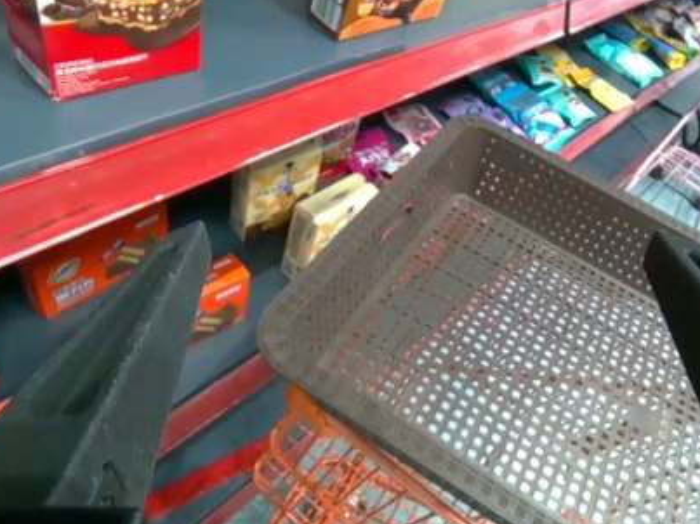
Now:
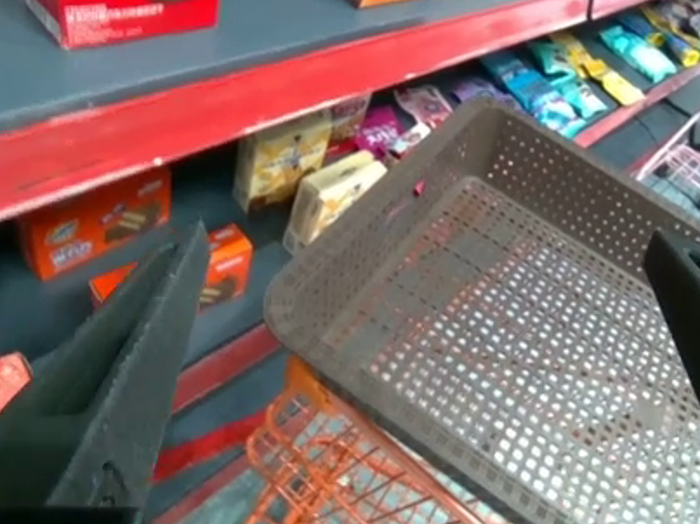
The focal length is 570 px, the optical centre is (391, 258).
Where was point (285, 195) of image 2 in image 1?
[281, 220]
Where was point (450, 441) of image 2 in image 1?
[445, 458]
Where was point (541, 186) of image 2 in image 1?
[528, 200]
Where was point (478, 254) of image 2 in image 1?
[469, 270]
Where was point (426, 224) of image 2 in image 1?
[416, 244]
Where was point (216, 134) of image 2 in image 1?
[207, 170]
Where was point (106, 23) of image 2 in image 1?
[94, 74]
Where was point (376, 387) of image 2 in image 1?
[371, 409]
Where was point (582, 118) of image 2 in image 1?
[572, 127]
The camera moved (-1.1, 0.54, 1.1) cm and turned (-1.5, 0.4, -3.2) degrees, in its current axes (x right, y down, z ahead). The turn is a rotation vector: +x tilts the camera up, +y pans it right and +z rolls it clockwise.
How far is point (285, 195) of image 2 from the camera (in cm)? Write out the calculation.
Same point in image 1: (281, 220)
Lens distortion: small
Without the rotation = (281, 220) rotated by (1.5, -0.4, 3.2) degrees = (279, 199)
Disparity in x = 279 - 285 = -6 px, too small to triangulate
Depth by eye ~ 83.6 cm
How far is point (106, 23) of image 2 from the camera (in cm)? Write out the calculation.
Same point in image 1: (94, 74)
Lens distortion: small
Without the rotation = (94, 74) rotated by (1.5, -0.4, 3.2) degrees = (97, 40)
Disparity in y = 40 - 23 = 17 px
Pixels from centre = 40 - 258 = -218 px
Depth = (focal length * move down - pixels from centre * move ahead) / disparity = (570 * 0.54 - (-218) * 1.1) / 17 = (307.8 - (-239.8)) / 17 = 547.6 / 17 = 32.2 cm
